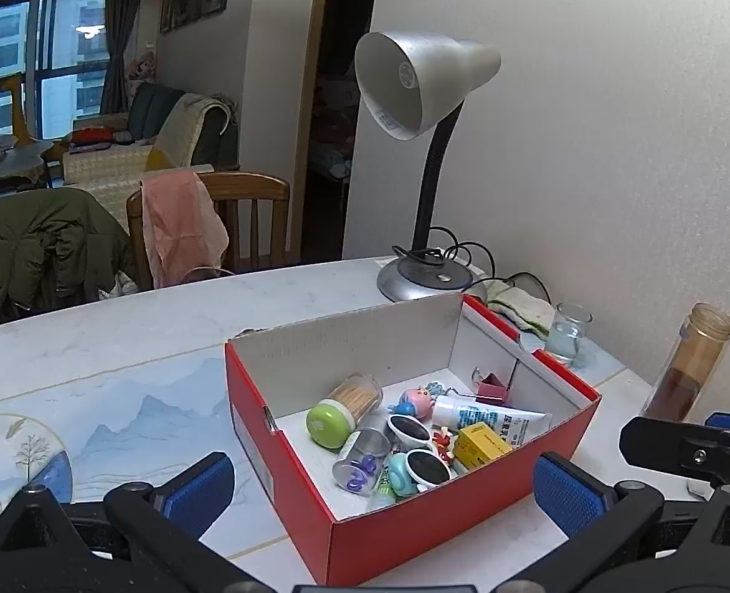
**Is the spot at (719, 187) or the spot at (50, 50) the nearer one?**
the spot at (719, 187)

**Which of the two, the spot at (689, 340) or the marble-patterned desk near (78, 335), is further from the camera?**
the marble-patterned desk near (78, 335)

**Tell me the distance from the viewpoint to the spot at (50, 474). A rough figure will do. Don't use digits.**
thirty-six centimetres

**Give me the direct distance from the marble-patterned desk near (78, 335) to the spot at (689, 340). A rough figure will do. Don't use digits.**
seventy-nine centimetres

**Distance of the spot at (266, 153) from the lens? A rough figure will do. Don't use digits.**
two hundred twenty-three centimetres

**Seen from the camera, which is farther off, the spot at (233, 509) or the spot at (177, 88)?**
the spot at (177, 88)

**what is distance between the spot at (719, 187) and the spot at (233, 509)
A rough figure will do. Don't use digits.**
seventy-five centimetres

